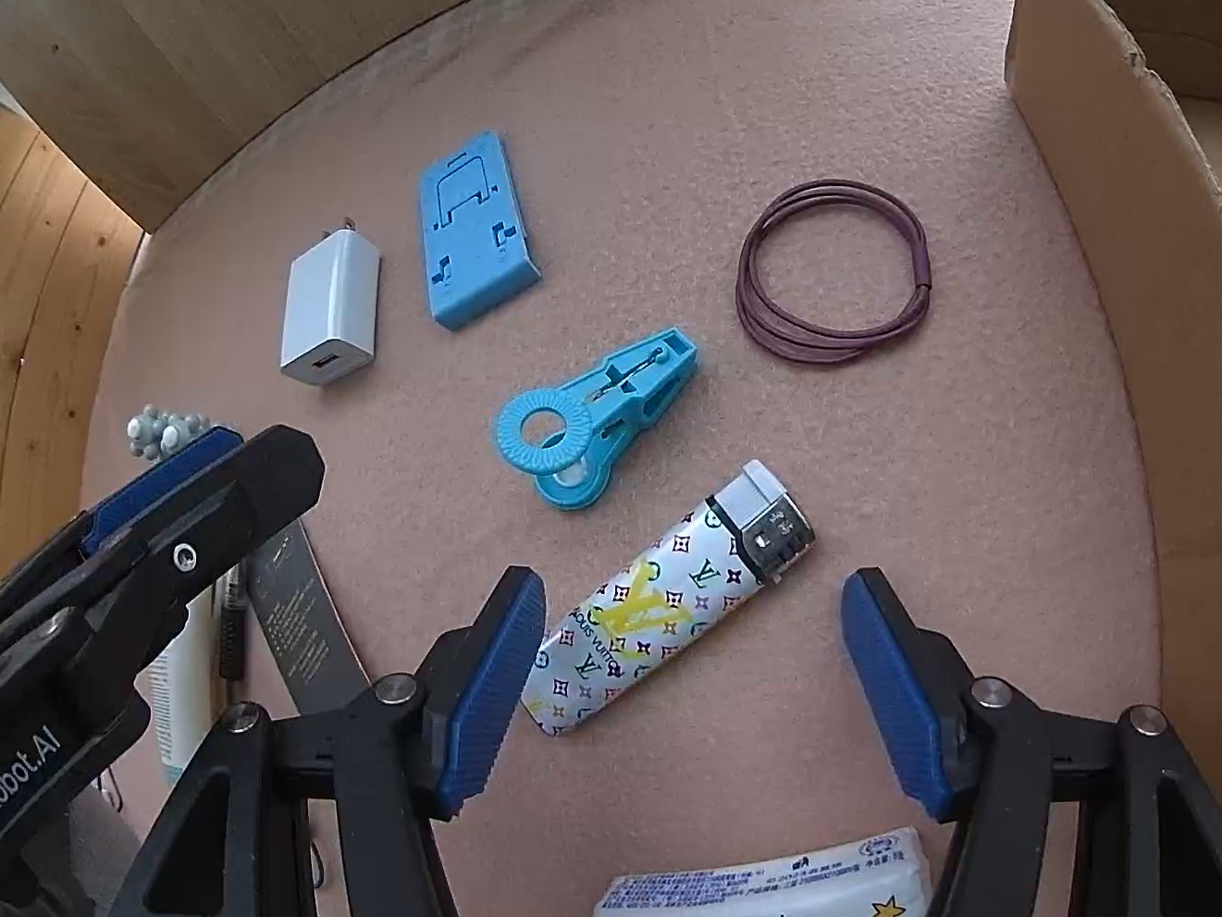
Ranking the objects by how close they appear to the image's bottom edge, closest first, does the patterned lighter rank above the turquoise clip?
yes

To slide the white charger toward the turquoise clip, which way should I push it, left or right, from the camera's view?
right

If the camera panned right, would the white charger's distance from the centre of the view grow?
yes

Printing this photo line by line beginning at the top, would the white charger start printing earlier than the patterned lighter?
yes

